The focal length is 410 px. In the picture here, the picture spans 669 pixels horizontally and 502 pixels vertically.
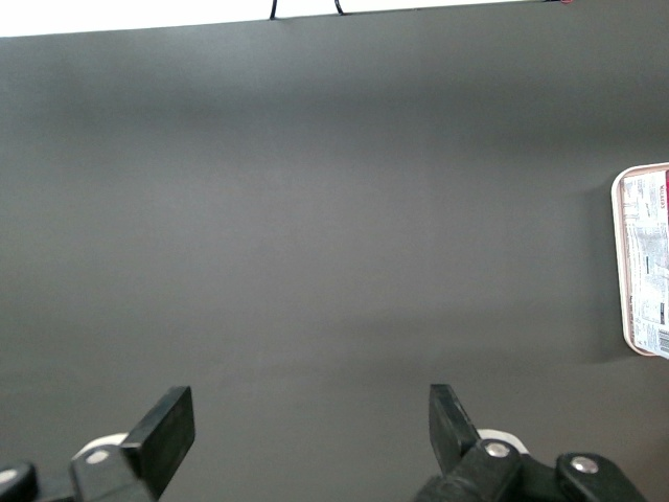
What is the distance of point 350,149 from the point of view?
22.34 inches

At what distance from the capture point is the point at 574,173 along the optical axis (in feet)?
1.852

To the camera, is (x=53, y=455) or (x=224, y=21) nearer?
(x=224, y=21)

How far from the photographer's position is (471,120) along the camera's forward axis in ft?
1.846

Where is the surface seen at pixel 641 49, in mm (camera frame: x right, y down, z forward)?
(418, -284, 556)

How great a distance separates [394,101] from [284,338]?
14.50 inches

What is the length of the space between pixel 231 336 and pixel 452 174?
390mm

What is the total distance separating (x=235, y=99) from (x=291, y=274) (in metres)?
0.256

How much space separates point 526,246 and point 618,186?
14.6 cm

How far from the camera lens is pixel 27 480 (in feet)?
0.300

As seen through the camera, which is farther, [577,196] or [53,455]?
[53,455]

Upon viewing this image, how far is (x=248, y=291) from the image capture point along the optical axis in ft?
1.906

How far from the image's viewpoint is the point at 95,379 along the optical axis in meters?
0.592

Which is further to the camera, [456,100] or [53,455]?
[53,455]

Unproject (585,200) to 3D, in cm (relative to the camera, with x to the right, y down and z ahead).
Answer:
(34.9, -7.9, 56.6)

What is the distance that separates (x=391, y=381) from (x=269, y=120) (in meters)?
0.411

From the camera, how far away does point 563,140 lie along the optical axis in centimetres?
56.3

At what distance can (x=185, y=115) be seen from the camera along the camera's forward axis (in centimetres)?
56.7

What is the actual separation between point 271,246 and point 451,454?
1.600ft

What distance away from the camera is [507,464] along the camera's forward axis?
3.58 inches

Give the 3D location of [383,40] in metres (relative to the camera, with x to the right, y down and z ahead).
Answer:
(0.063, -0.300, 0.560)
